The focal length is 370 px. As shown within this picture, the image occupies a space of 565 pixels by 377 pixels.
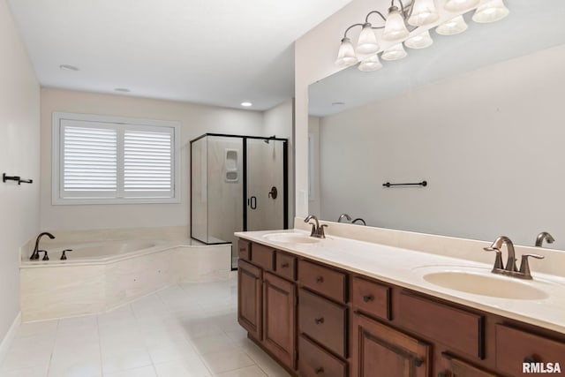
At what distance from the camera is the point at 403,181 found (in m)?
2.30

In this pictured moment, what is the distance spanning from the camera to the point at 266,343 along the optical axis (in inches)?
98.1

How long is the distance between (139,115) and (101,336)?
3.23 m

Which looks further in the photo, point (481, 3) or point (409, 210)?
point (409, 210)

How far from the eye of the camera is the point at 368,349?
159cm

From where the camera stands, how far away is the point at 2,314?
2.58 meters

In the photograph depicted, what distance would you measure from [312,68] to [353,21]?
1.88ft

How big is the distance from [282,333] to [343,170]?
127cm

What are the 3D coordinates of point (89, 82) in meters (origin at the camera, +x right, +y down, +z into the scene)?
(-2.33, -1.28, 4.44)

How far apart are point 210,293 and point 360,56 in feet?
9.87

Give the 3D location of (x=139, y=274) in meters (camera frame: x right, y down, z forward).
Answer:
(-1.58, 0.95, 4.07)

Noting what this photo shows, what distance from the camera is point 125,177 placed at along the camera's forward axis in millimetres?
5129

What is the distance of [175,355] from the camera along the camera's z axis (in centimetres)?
261

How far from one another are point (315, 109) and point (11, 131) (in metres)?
2.37

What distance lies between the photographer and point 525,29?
1644 millimetres

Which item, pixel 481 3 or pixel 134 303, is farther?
pixel 134 303

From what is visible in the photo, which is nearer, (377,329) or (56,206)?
(377,329)

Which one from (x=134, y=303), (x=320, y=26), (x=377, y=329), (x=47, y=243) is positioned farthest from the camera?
(x=47, y=243)

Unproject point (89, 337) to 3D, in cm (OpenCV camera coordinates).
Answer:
(-154, 119, 294)

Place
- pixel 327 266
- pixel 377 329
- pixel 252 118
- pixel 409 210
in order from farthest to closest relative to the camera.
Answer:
pixel 252 118, pixel 409 210, pixel 327 266, pixel 377 329

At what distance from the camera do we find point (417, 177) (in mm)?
2197

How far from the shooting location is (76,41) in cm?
323

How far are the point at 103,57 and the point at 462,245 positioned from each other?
357cm
